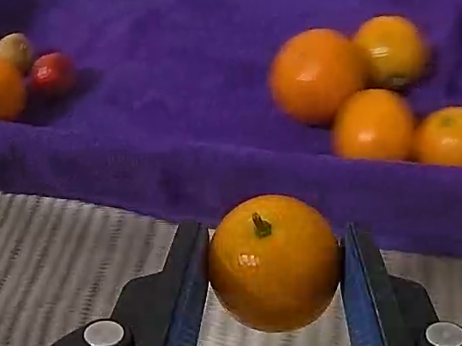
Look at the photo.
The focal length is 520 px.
Query: After mirroring the image horizontally, which of the two has the smaller x coordinate, the small red fruit at (55, 73) or the large orange at (271, 252)?
Result: The large orange
Query: If the small red fruit at (55, 73) were slid straight toward the large orange at (271, 252), would it move left or right across the image?
Result: Right
Query: Suppose you skip the large orange at (271, 252) except when it is nearer the camera than the small red fruit at (55, 73). Do you skip the large orange at (271, 252)?
Result: No
Query: If the two were slid sideways, each keeping its distance from the camera, until they overlapped in the picture, which of the small red fruit at (55, 73) or the large orange at (271, 252) would be partly hidden?
Result: The small red fruit
